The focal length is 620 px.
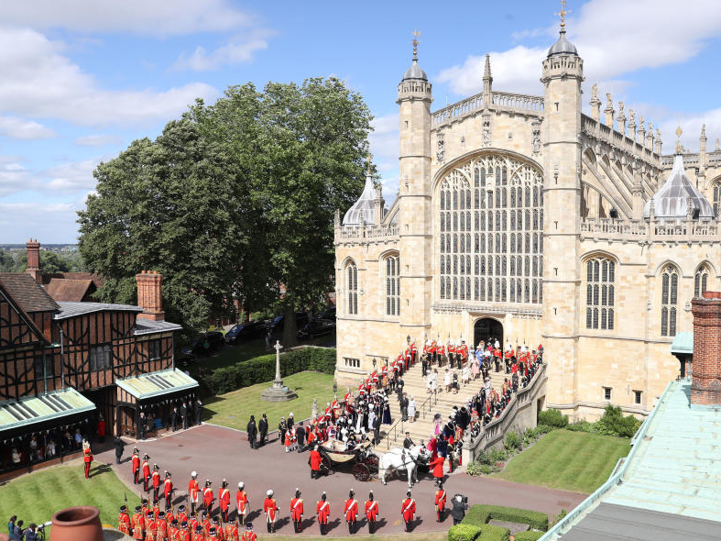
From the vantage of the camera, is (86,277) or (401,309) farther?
(86,277)

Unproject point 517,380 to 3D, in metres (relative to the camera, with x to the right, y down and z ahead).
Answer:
(7.76, 5.42, 30.15)

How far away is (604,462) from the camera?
1026 inches

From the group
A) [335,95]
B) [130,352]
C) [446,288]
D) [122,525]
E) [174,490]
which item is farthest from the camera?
[335,95]

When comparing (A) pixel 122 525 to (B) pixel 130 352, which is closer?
(A) pixel 122 525

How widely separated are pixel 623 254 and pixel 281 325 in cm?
3292

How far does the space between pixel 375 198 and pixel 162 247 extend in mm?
13584

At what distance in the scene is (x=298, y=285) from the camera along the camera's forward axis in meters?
45.0

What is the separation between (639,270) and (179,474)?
2375 centimetres

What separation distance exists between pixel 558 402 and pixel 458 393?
5942 mm

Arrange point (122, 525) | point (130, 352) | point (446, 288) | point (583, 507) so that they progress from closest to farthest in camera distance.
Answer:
point (583, 507) → point (122, 525) → point (130, 352) → point (446, 288)

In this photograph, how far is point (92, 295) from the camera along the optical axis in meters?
37.4

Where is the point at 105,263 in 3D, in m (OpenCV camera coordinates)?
(-14.48, -0.39, 35.93)

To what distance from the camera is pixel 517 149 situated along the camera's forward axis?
1330 inches

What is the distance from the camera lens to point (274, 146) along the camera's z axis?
41785 mm

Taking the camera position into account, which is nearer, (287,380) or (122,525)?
(122,525)

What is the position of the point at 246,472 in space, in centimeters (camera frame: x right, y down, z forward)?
(-449, 802, 2465)

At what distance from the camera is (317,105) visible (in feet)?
146

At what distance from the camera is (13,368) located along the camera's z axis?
2545 cm

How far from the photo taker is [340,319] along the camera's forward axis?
41.7m

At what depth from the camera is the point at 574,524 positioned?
9.47 m

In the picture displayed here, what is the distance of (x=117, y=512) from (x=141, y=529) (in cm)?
453

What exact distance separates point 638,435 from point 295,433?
16.6 m
